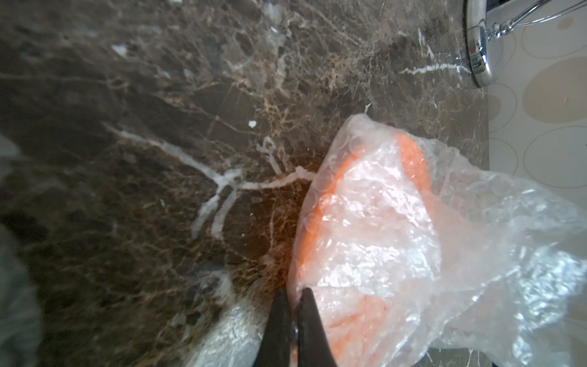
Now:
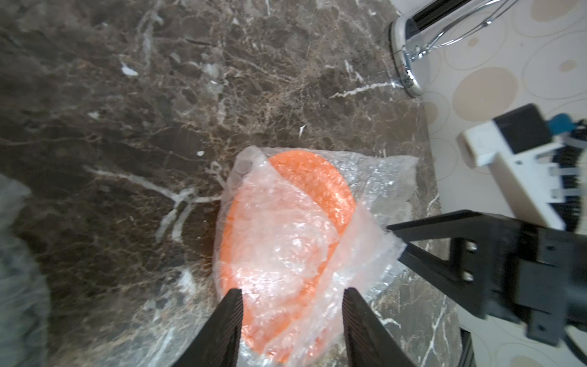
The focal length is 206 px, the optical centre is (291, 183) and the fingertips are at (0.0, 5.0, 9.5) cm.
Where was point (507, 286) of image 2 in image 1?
out of view
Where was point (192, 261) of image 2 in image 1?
[233, 264]
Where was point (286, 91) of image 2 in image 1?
[355, 57]
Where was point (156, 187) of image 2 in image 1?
[197, 163]
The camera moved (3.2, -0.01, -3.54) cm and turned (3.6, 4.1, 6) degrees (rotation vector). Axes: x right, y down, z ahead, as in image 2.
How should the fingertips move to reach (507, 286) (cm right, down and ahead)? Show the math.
Same point in image 1: out of view, so can't triangulate
Estimated depth ~ 13.8 cm
Right of the camera ~ 14.6 cm
Down from the camera ~ 6.5 cm
Offset = (right, down, depth) - fingertips = (14.6, 6.5, 13.8) - (0.0, 5.0, 9.5) = (14.6, 1.5, 4.3) cm
Between the fingers? no
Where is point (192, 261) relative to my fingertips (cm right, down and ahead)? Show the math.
Same point in image 1: (233, 264)
Lens distortion: small
Corrected for the turn = (233, 264) rotated by (-3.6, -4.1, -6) degrees = (225, 288)
Disparity in x = 225 - 192 = 33 px
Pixels from centre = 225 - 291 = -66 px
Depth = (focal length * move right - pixels from centre * move ahead) / disparity = (206 * 3.2 - (-66) * (-3.54)) / 33 = (659.2 - 233.64) / 33 = 425.56 / 33 = 12.9 cm
Right of the camera ~ -6.2 cm
Down from the camera ~ 4.6 cm
Offset = (right, down, depth) - fingertips = (-6.2, 4.6, 12.9) - (0.0, 5.0, 9.5) = (-6.2, -0.4, 3.4) cm
Between the fingers? no
